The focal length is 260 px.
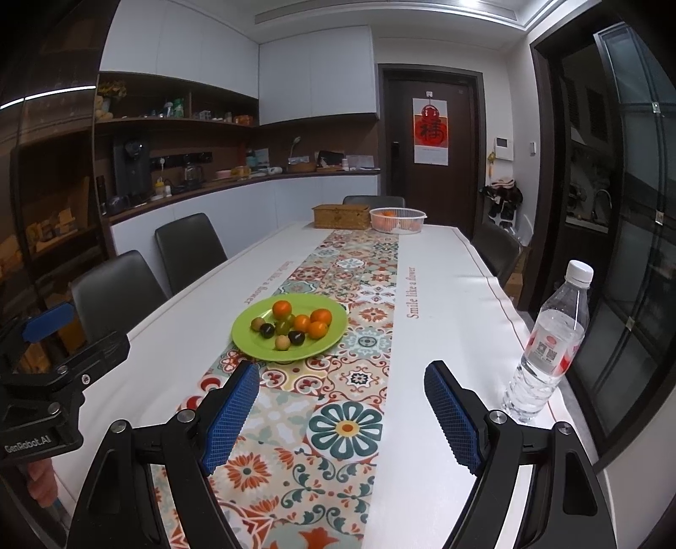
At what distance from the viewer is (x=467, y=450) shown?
0.217 ft

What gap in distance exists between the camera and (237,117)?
1776mm

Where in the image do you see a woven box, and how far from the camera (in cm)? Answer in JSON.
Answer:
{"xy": [341, 216], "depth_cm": 114.4}

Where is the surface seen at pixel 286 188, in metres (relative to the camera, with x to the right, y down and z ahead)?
(-0.470, -0.868, 2.061)

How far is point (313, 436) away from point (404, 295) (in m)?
0.394

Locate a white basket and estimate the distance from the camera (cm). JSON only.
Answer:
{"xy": [398, 220], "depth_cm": 103.6}

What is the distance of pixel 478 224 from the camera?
6.976 feet

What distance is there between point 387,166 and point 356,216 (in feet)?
4.421

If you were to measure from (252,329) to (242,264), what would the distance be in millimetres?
408

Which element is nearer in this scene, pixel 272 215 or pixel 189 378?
pixel 189 378

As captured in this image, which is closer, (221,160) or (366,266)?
(366,266)

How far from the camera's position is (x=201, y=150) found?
5.248 ft

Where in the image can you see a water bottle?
(545, 342)

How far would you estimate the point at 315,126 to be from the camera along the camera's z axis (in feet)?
6.581

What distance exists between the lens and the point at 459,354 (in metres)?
0.402

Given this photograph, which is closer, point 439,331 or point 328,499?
point 328,499

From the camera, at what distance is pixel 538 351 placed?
0.706ft

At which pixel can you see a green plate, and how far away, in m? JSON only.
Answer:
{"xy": [249, 325], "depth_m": 0.476}

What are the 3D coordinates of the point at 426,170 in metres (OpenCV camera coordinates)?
(0.797, -1.131, 2.174)

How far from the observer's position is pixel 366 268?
0.735 meters

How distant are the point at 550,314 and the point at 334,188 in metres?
2.007
